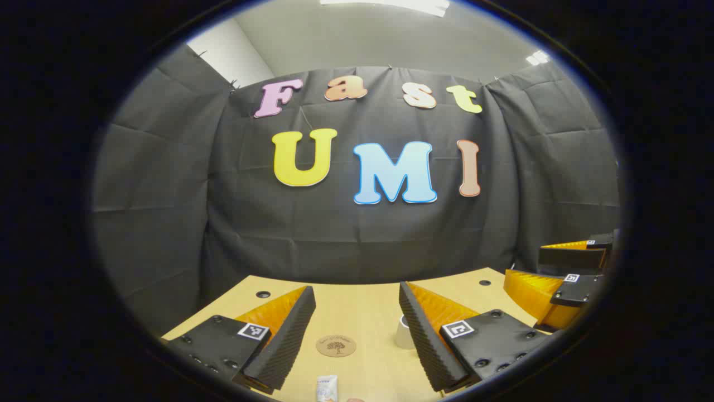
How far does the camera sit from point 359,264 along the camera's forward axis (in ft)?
2.718

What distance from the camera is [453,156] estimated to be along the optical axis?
0.813 meters

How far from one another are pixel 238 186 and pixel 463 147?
1.298 m

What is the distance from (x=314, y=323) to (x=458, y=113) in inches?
52.86

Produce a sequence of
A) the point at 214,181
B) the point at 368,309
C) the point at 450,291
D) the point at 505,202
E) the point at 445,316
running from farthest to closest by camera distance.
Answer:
1. the point at 214,181
2. the point at 505,202
3. the point at 450,291
4. the point at 368,309
5. the point at 445,316

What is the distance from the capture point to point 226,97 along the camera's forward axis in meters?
0.888

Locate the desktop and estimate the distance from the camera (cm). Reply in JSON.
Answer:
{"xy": [362, 307], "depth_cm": 52.6}

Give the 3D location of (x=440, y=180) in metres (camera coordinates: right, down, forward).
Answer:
(0.425, -0.144, 0.815)

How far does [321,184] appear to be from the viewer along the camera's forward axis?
88.2cm

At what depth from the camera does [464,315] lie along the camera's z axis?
7.4 cm

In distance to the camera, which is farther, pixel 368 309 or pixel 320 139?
pixel 320 139

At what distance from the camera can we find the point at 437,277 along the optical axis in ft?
2.645

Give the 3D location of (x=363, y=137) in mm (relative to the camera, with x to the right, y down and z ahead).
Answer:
(39, -413, 896)

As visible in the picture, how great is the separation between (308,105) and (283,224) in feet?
2.734

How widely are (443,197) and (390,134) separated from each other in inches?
18.19

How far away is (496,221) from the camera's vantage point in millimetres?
781

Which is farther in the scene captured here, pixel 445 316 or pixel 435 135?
pixel 435 135

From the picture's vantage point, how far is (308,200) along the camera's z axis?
87.5 centimetres
